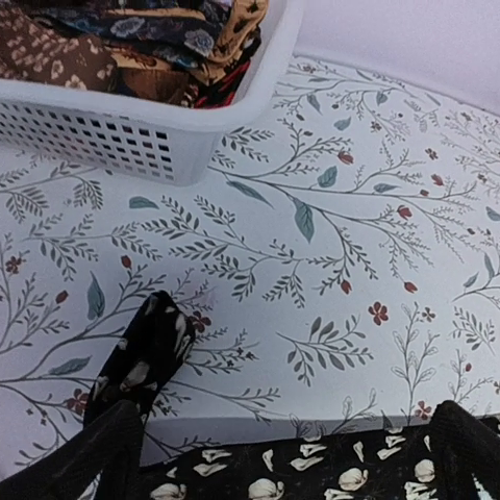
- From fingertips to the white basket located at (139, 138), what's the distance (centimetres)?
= 17.0
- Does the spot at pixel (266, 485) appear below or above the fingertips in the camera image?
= below
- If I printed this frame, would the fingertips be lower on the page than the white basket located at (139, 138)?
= yes
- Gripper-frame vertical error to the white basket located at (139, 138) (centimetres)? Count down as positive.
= -6.2
